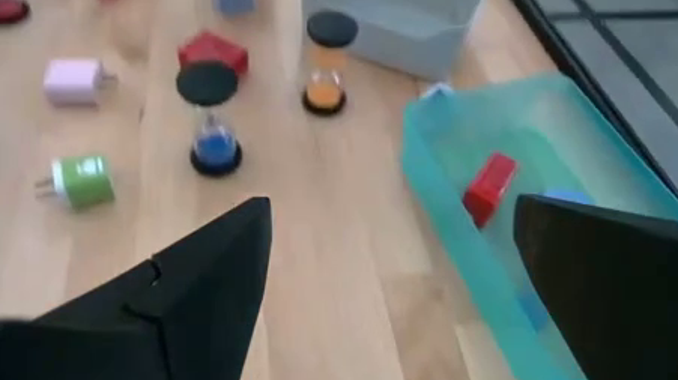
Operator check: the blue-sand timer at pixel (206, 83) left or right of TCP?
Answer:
Left.
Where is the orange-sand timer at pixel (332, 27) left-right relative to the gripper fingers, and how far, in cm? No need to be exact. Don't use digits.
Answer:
Left: three centimetres.
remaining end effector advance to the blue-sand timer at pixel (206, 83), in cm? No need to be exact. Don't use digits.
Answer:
Twenty-seven centimetres.
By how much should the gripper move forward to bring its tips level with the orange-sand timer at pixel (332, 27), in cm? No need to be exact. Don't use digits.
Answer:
Thirty-seven centimetres.
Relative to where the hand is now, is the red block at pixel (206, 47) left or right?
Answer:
Left.
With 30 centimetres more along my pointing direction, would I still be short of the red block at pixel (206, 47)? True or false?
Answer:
True.
